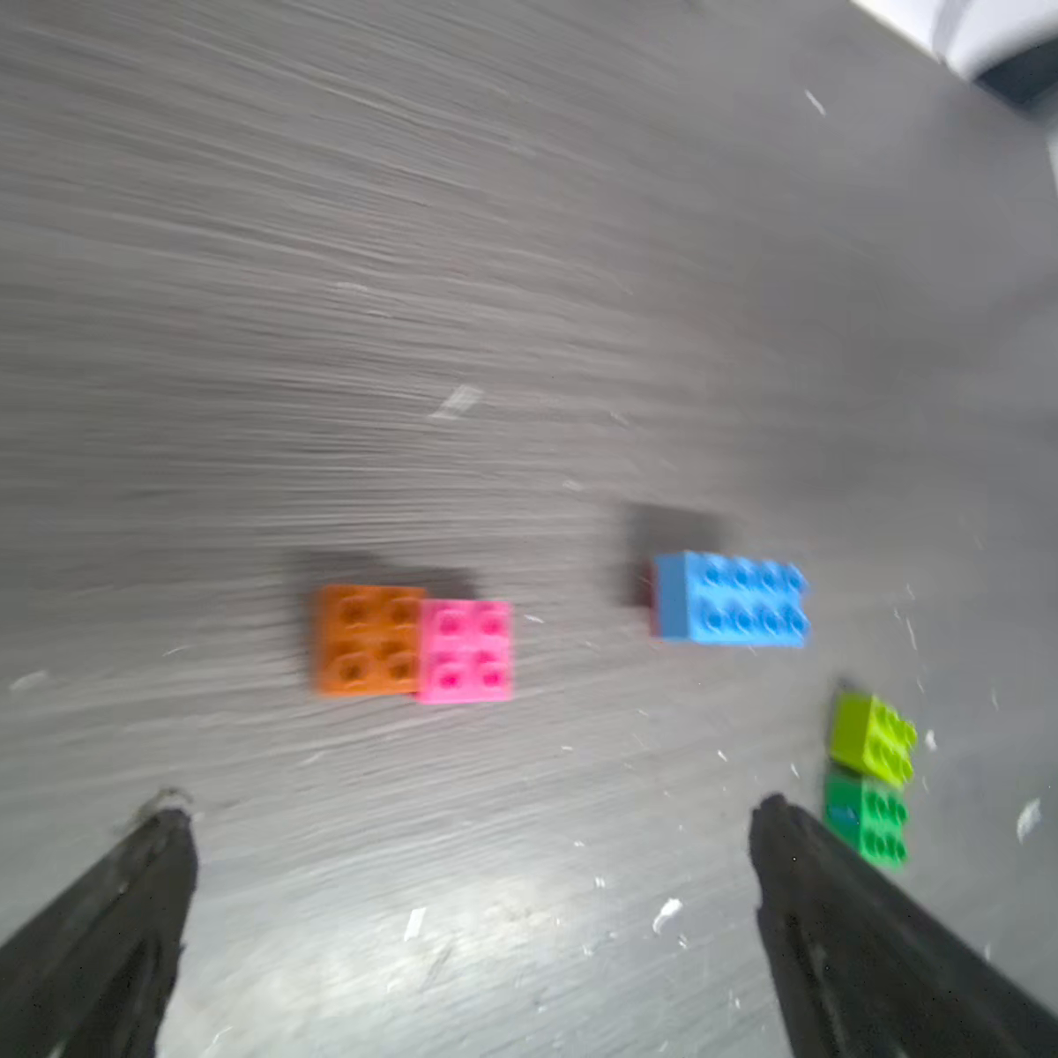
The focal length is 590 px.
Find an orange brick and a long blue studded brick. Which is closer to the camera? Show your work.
Orange brick: at (366, 619), depth ≈ 18.7 cm
Long blue studded brick: at (725, 600), depth ≈ 23.1 cm
Depths: 18.7 < 23.1
Closer to the camera: orange brick
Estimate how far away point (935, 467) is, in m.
0.39
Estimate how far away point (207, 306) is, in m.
0.20
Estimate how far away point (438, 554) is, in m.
0.22
